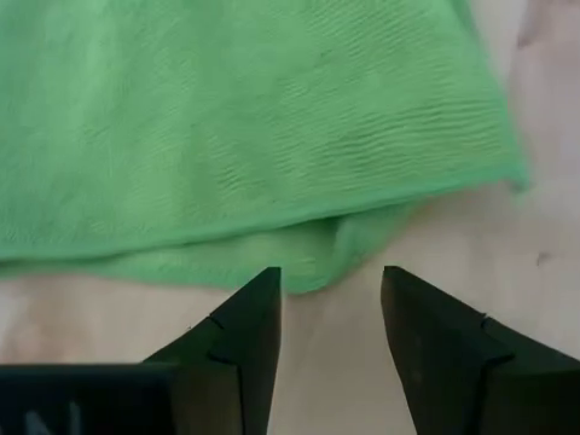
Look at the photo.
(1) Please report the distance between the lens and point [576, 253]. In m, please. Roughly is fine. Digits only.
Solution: 0.11
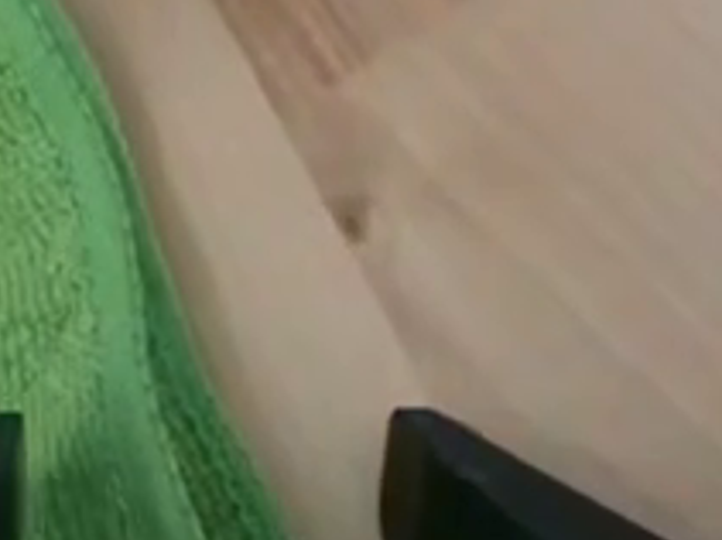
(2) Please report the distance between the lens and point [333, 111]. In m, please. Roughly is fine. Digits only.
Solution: 0.12
